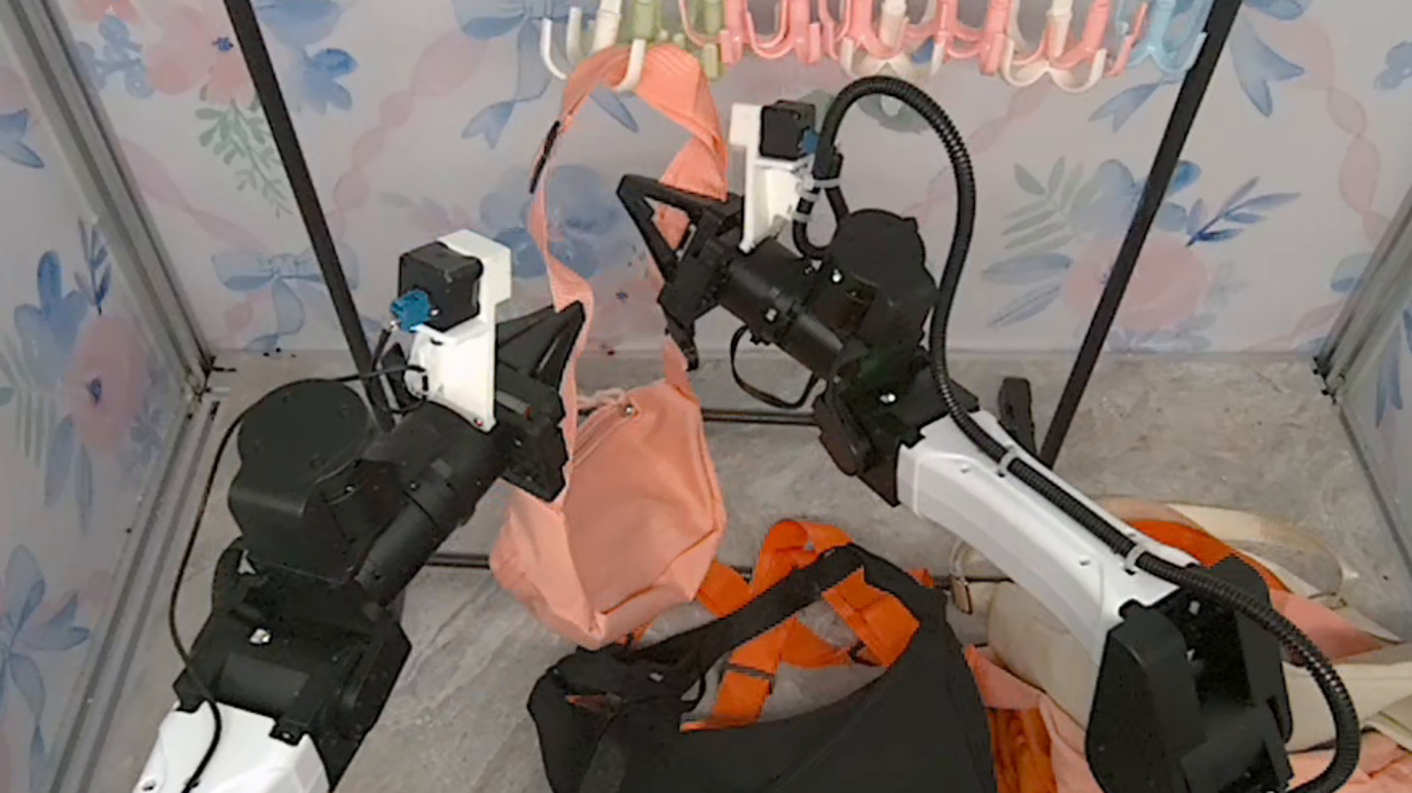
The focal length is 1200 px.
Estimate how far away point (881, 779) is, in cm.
84.2
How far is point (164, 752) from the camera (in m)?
0.496
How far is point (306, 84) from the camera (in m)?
1.030
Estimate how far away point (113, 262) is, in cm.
112.2
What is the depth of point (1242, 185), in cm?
111.7
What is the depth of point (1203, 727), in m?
0.605
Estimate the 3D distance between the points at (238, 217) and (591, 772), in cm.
66.7
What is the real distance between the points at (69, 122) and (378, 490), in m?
0.690
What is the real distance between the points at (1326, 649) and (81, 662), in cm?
104.7
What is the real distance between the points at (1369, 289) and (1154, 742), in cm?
80.5
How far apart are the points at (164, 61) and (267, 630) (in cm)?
67.5
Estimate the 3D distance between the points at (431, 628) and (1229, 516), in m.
0.717
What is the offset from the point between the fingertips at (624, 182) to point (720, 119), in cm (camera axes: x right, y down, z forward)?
6.5, -2.3, -6.4
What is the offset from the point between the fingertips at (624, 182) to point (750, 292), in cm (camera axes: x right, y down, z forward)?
8.5, 8.2, -3.9
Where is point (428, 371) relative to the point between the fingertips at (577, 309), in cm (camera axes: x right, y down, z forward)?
-6.1, 4.5, -10.4
